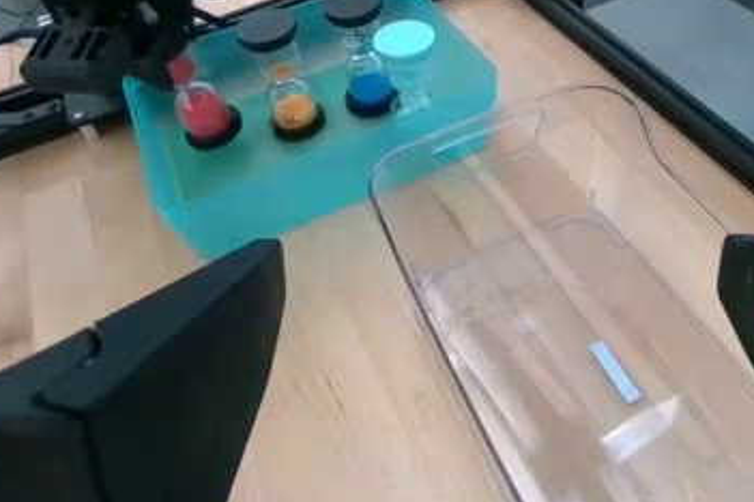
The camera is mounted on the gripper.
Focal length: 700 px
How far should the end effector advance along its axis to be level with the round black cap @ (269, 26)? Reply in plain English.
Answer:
Only counting the approach direction, the round black cap @ (269, 26) is forward of the fingertip plane by 16.6 inches.
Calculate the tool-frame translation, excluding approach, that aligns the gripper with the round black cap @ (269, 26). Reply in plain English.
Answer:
The in-plane displacement from the gripper axis to the round black cap @ (269, 26) amounts to 5.6 inches to the left and 1.6 inches down.
